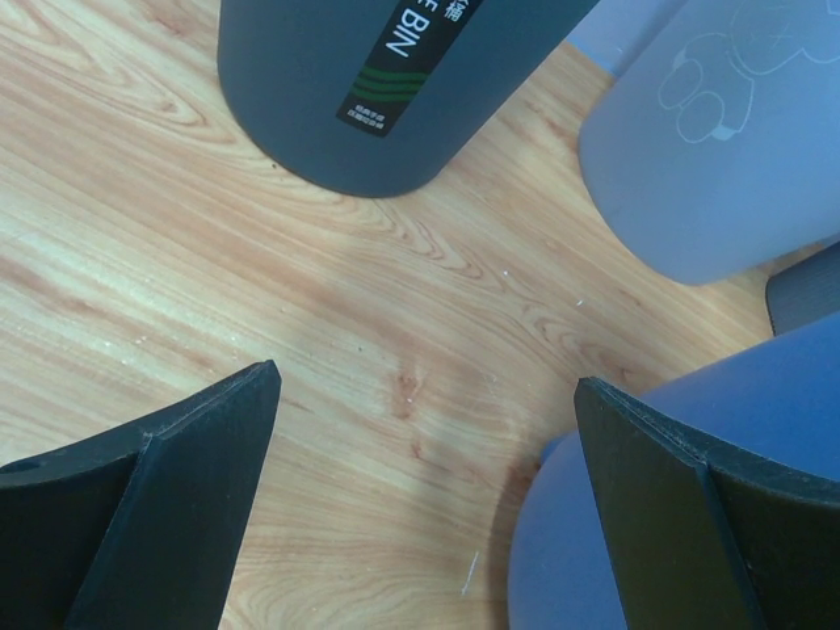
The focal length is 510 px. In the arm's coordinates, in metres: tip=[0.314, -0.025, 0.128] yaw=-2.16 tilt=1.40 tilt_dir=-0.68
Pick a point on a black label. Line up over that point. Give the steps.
Black label: pixel (424, 26)
Going straight down, the gripper lands at: (313, 463)
Offset right in the picture ≈ -0.012 m (measured parallel to the ground, though from here the point appears right of the landing spot)
Offset up in the picture ≈ 0.141 m
Picture right, in the arm's axes = (cos(yaw), sin(yaw)) = (cos(-2.16), sin(-2.16)) = (-0.556, -0.831)
Picture up, in the arm's axes = (-sin(yaw), cos(yaw)) = (0.831, -0.556)
Move = offset right × picture right + offset up × picture up = -0.012 × (-0.556, -0.831) + 0.141 × (0.831, -0.556) = (0.124, -0.068) m
Goal = tip + move = (0.314, -0.025) + (0.124, -0.068) = (0.438, -0.093) m
Length of the move = √(0.124² + (-0.068)²) = 0.141 m
Lined up already (within 0.02 m)? 0.141 ≥ 0.02, so no
